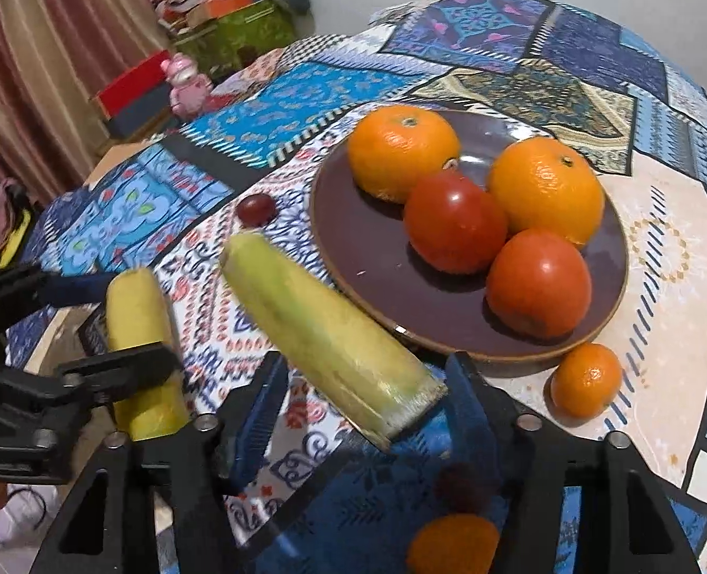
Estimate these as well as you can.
### Distance of the point at (565, 313) from the lens, in mm? Tell me briefly.
The point at (565, 313) is at a depth of 108 mm.

### The dark grape at (460, 484) — depth, in mm? Answer in a sentence. If something is missing from the image, reply "n/a".
From where the picture was taken, the dark grape at (460, 484) is about 108 mm away.

### how far is the point at (113, 262) from the point at (109, 444) in real life
In mm, please. Answer in a sentence.
The point at (109, 444) and the point at (113, 262) sit about 179 mm from each other.

### the depth at the brown plate at (362, 269), in mm? Answer in a sentence. If something is missing from the image, reply "n/a".
The scene depth at the brown plate at (362, 269) is 158 mm.

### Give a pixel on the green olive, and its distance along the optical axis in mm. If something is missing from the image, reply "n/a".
n/a

### The point at (503, 306) and the pink toy at (188, 84): distance, in mm? Answer in a sentence. If something is missing from the image, reply "n/a".
Going straight from the point at (503, 306) to the pink toy at (188, 84) covers 982 mm.

### Where in the image do you see a small mandarin, and how far from the camera (in mm)? If something is missing from the image, reply "n/a".
(587, 378), 102 mm

